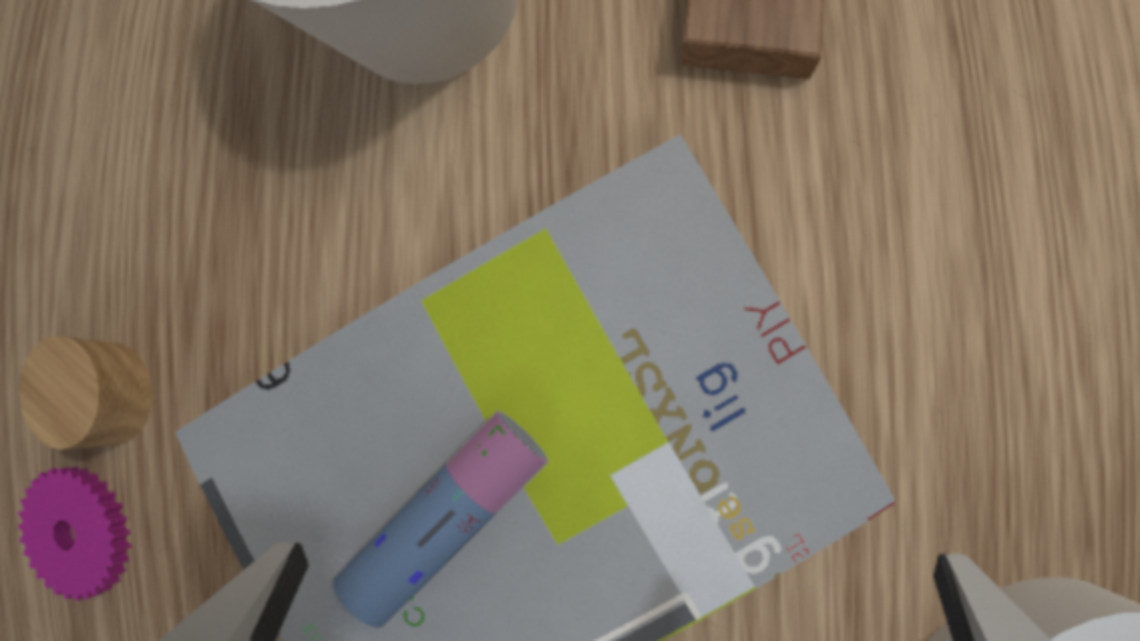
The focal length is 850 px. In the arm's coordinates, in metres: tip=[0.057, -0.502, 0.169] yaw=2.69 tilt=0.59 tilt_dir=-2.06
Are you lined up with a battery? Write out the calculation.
Battery: at (439, 521)
Spot straight below the gripper: (630, 491)
Offset right in the picture ≈ -0.047 m
Offset up in the picture ≈ -0.007 m
Picture right, in the arm's axes = (cos(yaw), sin(yaw)) = (cos(2.69), sin(2.69)) = (-0.900, 0.436)
Picture up, in the arm's axes = (-sin(yaw), cos(yaw)) = (-0.436, -0.900)
Move = offset right × picture right + offset up × picture up = -0.047 × (-0.900, 0.436) + (-0.007) × (-0.436, -0.900) = (0.045, -0.014) m
Goal = tip + move = (0.057, -0.502) + (0.045, -0.014) = (0.102, -0.516) m
Length of the move = √(0.045² + (-0.014)²) = 0.047 m
Lined up (within 0.02 m)? 0.047 ≥ 0.02, so no
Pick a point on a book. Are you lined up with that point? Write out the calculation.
Book: at (622, 420)
Spot straight below the gripper: (630, 491)
Offset right in the picture ≈ -0.002 m
Offset up in the picture ≈ 0.019 m
Picture right, in the arm's axes = (cos(yaw), sin(yaw)) = (cos(2.69), sin(2.69)) = (-0.900, 0.436)
Picture up, in the arm's axes = (-sin(yaw), cos(yaw)) = (-0.436, -0.900)
Move = offset right × picture right + offset up × picture up = -0.002 × (-0.900, 0.436) + 0.019 × (-0.436, -0.900) = (-0.006, -0.018) m
Goal = tip + move = (0.057, -0.502) + (-0.006, -0.018) = (0.051, -0.520) m
Length of the move = √((-0.006)² + (-0.018)²) = 0.019 m
Lined up (within 0.02 m)? 0.019 < 0.02, so yes
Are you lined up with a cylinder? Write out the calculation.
Cylinder: at (85, 392)
Spot straight below the gripper: (630, 491)
Offset right in the picture ≈ -0.158 m
Offset up in the picture ≈ 0.020 m
Picture right, in the arm's axes = (cos(yaw), sin(yaw)) = (cos(2.69), sin(2.69)) = (-0.900, 0.436)
Picture up, in the arm's axes = (-sin(yaw), cos(yaw)) = (-0.436, -0.900)
Move = offset right × picture right + offset up × picture up = -0.158 × (-0.900, 0.436) + 0.020 × (-0.436, -0.900) = (0.133, -0.087) m
Goal = tip + move = (0.057, -0.502) + (0.133, -0.087) = (0.190, -0.589) m
Length of the move = √(0.133² + (-0.087)²) = 0.159 m
Lined up (within 0.02 m)? 0.159 ≥ 0.02, so no
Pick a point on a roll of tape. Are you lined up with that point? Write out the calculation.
Roll of tape: at (1082, 625)
Spot straight below the gripper: (630, 491)
Offset right in the picture ≈ 0.112 m
Offset up in the picture ≈ -0.034 m
Picture right, in the arm's axes = (cos(yaw), sin(yaw)) = (cos(2.69), sin(2.69)) = (-0.900, 0.436)
Picture up, in the arm's axes = (-sin(yaw), cos(yaw)) = (-0.436, -0.900)
Move = offset right × picture right + offset up × picture up = 0.112 × (-0.900, 0.436) + (-0.034) × (-0.436, -0.900) = (-0.086, 0.079) m
Goal = tip + move = (0.057, -0.502) + (-0.086, 0.079) = (-0.029, -0.423) m
Length of the move = √((-0.086)² + 0.079²) = 0.117 m
Lined up (within 0.02 m)? 0.117 ≥ 0.02, so no
